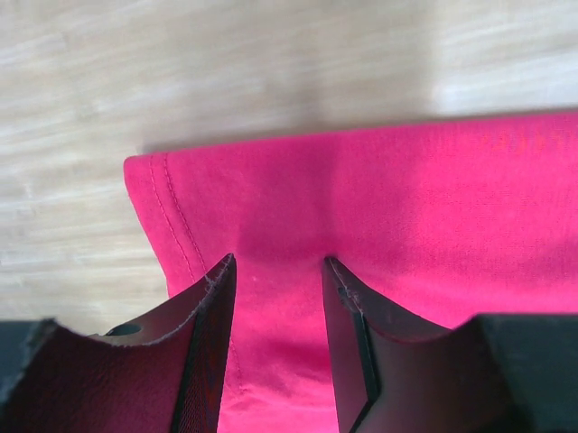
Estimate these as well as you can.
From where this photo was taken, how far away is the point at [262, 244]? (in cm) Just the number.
15
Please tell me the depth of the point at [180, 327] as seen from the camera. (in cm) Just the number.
7
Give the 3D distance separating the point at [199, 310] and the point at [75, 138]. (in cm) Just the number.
12
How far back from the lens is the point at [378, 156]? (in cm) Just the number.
13
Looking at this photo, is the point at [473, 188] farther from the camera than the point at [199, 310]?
yep
